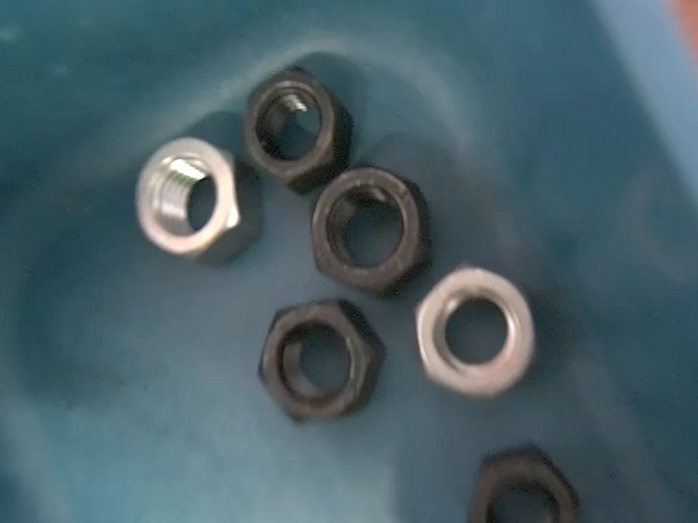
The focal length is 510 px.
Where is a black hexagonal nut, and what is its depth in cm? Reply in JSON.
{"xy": [364, 187], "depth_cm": 10.8}
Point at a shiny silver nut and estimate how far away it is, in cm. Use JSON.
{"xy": [185, 165], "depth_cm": 11.9}
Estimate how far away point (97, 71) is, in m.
0.114
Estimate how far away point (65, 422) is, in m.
0.136
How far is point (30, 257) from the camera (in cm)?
13.6
